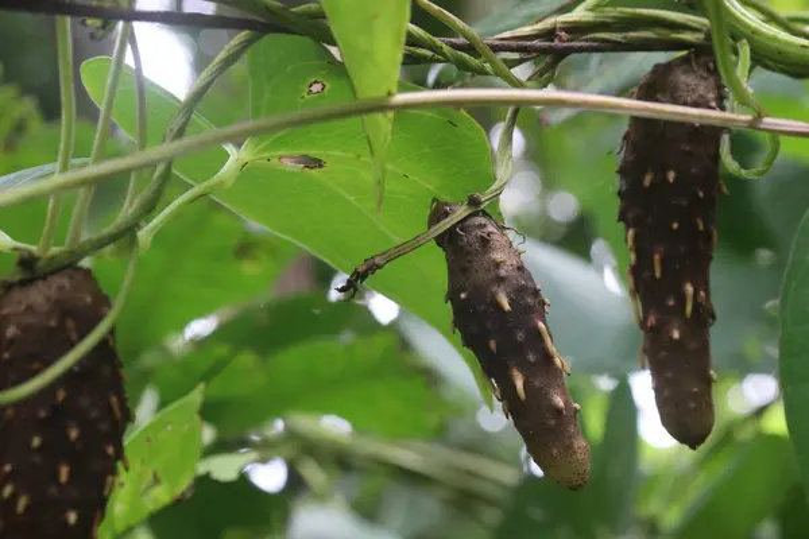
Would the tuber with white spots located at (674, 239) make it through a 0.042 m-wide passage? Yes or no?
Yes.
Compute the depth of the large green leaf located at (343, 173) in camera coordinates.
0.39 m.
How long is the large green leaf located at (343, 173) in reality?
0.14 m.
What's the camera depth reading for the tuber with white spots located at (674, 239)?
0.37 m.
